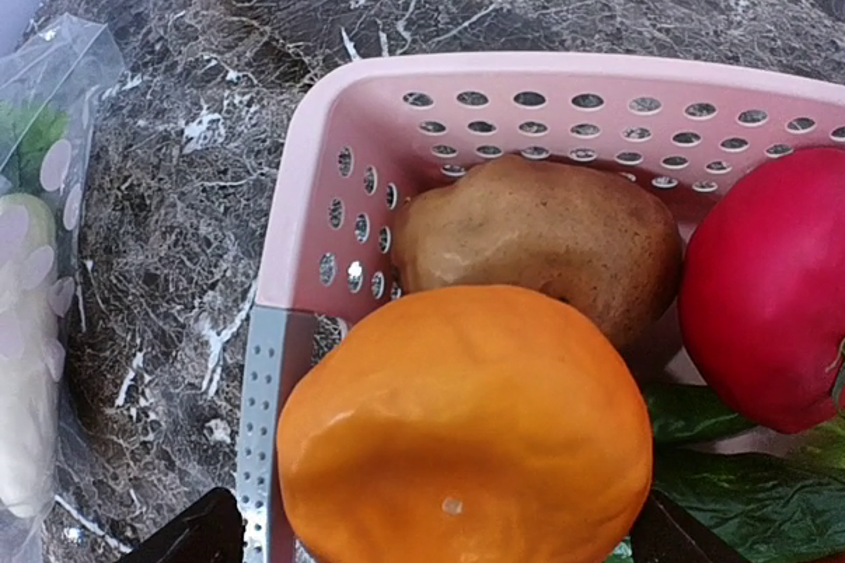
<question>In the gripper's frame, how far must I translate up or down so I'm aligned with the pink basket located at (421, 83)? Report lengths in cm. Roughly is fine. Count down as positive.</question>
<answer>-8</answer>
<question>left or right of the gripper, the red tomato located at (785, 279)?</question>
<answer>right</answer>
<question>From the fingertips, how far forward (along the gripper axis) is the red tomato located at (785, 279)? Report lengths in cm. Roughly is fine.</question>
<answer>2</answer>
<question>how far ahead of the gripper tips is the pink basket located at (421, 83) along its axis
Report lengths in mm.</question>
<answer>62</answer>
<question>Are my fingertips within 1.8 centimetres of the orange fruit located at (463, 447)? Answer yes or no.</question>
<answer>No</answer>
